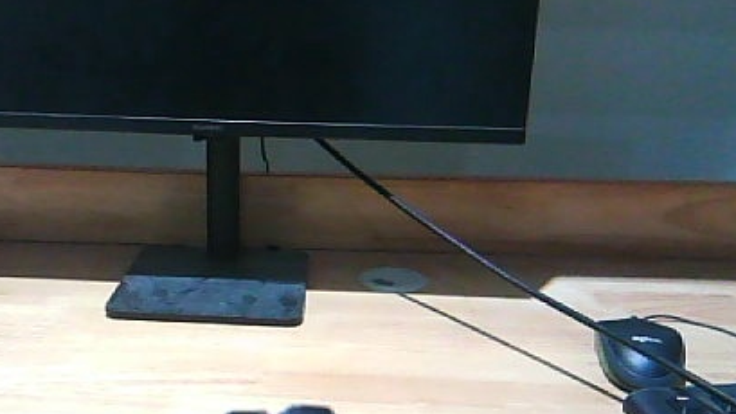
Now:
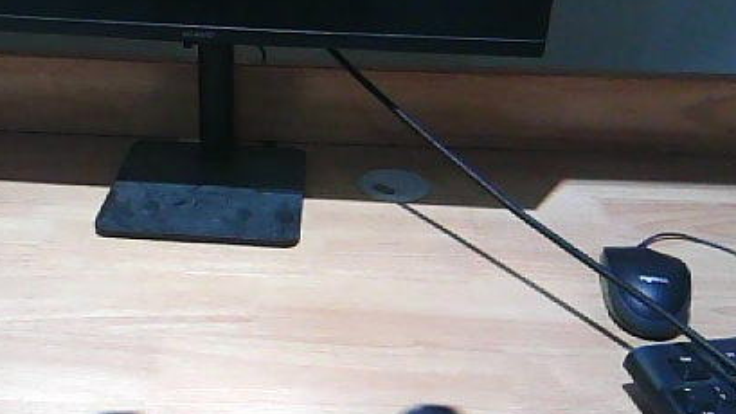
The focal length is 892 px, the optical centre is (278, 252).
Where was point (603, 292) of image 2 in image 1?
[600, 359]
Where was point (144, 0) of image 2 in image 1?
[159, 98]
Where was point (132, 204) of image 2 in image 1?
[142, 292]
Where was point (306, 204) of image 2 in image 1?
[309, 294]
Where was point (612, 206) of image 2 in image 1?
[603, 296]
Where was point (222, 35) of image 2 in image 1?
[229, 128]
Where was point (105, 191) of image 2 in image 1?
[116, 284]
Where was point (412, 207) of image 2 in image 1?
[411, 297]
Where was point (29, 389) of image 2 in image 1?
out of view
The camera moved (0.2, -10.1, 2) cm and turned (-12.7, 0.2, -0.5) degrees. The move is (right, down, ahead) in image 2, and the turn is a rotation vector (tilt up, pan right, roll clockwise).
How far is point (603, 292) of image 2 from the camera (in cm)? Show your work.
Match in image 1: (600, 359)
Lens distortion: small
With the camera's turn undone = (600, 359) rotated by (12.7, -0.2, 0.5) degrees = (596, 163)
Parallax in y = 163 - 292 = -129 px
Pixels from centre = 163 - 252 = -89 px
Depth = (focal length · move down - pixels from centre · move ahead) / parallax = (892 · (-10.1) - (-89) · 2) / (-129) = (-9009.2 - (-178)) / (-129) = -8831.2 / (-129) = 68.5 cm
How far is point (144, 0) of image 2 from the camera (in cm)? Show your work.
Match in image 1: (159, 98)
Lens distortion: small
With the camera's turn undone = (159, 98) rotated by (12.7, -0.2, 0.5) degrees = (150, -119)
Parallax in y = -119 - 0 = -119 px
Pixels from centre = -119 - 252 = -371 px
Depth = (focal length · move down - pixels from centre · move ahead) / parallax = (892 · (-10.1) - (-371) · 2) / (-119) = (-9009.2 - (-742)) / (-119) = -8267.2 / (-119) = 69.5 cm
